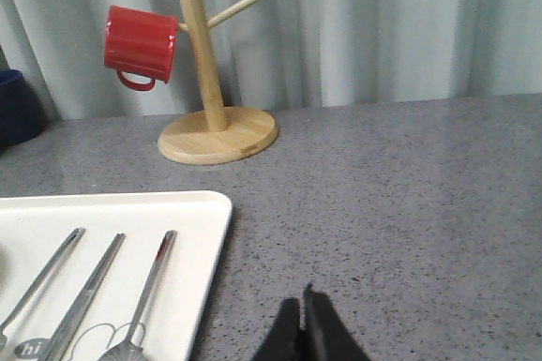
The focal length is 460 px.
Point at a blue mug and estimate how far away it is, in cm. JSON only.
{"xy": [23, 121], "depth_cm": 61.1}
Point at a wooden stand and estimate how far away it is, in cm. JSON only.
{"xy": [219, 134], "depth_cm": 56.6}
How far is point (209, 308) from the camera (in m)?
0.343
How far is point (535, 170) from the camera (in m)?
0.469
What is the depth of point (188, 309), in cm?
34.2
